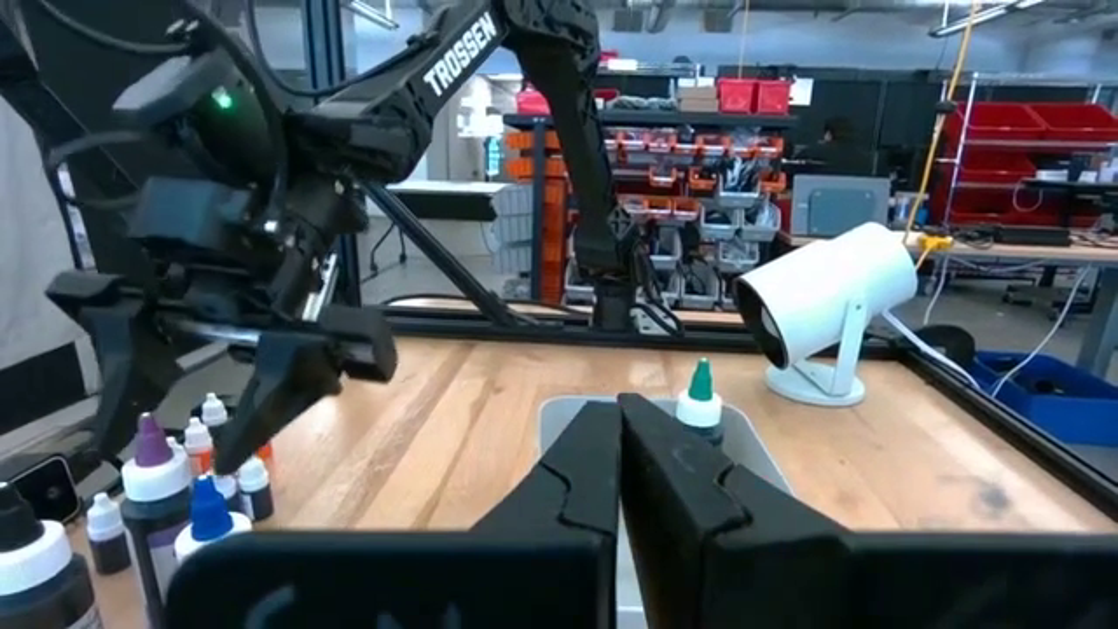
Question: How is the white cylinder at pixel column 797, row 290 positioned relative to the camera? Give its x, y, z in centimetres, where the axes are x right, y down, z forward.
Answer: (23.2, -2.6, 55.7)

